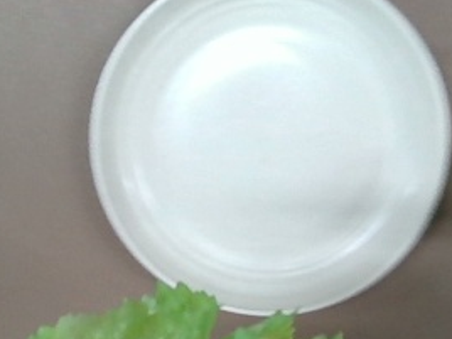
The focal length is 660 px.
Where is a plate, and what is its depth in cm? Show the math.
Position in the image: (272, 110)
Edge pixels: (90, 138), (449, 138)
Span in pixels = 449 − 90 = 359 px
Real span ≈ 20.1 cm
Depth = focal length × real span ÷ span in pixels = 660 × 20.1 ÷ 359 = 37.0 cm
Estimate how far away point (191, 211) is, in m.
0.397
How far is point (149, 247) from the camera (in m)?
0.393
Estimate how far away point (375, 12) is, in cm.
34.6
